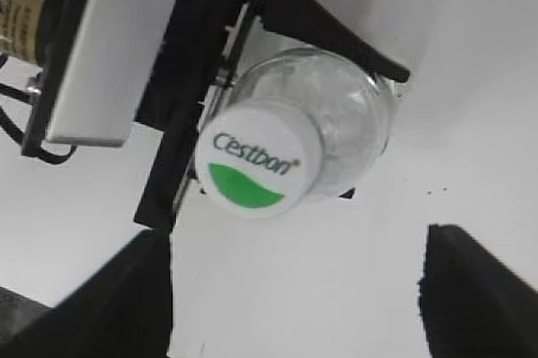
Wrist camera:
Which side of the fingers is the cap at (257, 158) on, and how far over? I need it in cm. Say it as you would aloud.
left: one centimetre
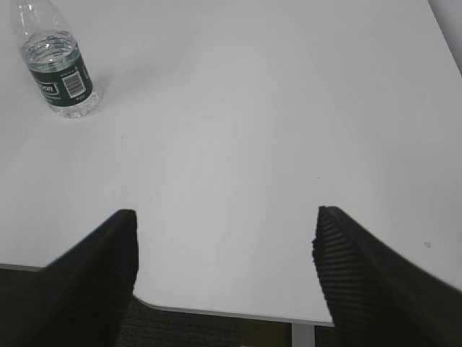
Which side of the fingers is the bottle on, and how far over? I need it in cm. Say it as you would aloud.
left: eighteen centimetres
